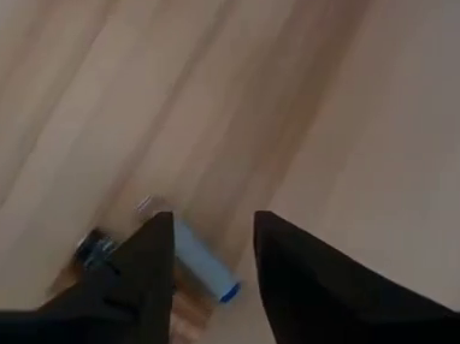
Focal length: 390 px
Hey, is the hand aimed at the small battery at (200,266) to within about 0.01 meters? No
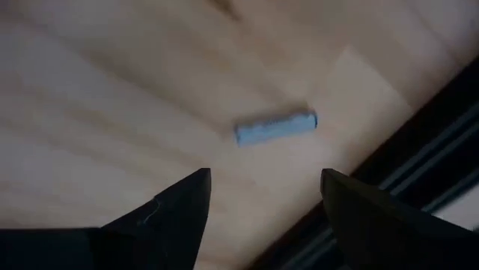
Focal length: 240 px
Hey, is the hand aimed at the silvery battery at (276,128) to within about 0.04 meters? Yes
